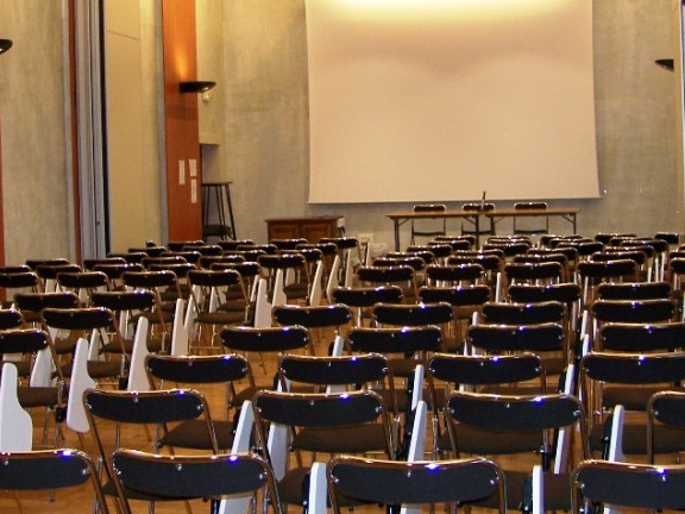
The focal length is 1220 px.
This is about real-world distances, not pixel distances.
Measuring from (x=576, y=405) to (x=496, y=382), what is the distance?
87 cm

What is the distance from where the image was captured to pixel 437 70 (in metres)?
19.8

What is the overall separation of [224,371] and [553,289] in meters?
3.23

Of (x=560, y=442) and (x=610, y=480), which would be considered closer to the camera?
(x=610, y=480)

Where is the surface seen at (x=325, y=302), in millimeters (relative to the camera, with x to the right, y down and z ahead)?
(-167, 436, 11672)

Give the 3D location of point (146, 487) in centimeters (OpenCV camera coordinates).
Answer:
(-57, 67, 355)

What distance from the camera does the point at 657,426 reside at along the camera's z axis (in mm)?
5225

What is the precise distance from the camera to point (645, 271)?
12.2 metres

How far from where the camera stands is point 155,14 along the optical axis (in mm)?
17458

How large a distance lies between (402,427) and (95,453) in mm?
1986

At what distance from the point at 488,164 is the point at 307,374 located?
1491cm

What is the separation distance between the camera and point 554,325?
18.9ft

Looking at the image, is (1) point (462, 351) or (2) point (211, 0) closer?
(1) point (462, 351)

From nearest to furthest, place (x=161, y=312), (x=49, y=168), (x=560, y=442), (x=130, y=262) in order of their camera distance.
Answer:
(x=560, y=442) < (x=161, y=312) < (x=130, y=262) < (x=49, y=168)

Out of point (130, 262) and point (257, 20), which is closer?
point (130, 262)

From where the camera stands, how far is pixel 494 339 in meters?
5.78

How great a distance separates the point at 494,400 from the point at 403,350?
1.67 meters

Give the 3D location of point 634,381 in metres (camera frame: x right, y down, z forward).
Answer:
(1.13, 0.48, 4.82)

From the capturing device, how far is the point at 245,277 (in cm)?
1069

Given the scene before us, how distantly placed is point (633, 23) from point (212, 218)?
25.4 ft

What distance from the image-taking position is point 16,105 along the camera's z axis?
13.9 m

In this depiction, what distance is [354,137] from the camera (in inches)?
795

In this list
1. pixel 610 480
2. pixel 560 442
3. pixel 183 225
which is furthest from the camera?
pixel 183 225
